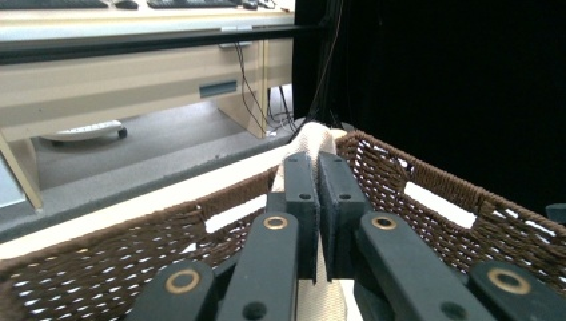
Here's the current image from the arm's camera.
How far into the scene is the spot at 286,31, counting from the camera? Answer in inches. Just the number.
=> 50.6
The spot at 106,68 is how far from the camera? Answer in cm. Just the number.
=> 120.1
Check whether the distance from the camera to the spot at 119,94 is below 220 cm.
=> Yes.
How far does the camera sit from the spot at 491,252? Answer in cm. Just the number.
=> 28.9
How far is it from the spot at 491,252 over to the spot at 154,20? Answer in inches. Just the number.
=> 53.1
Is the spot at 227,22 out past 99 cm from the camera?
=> Yes.
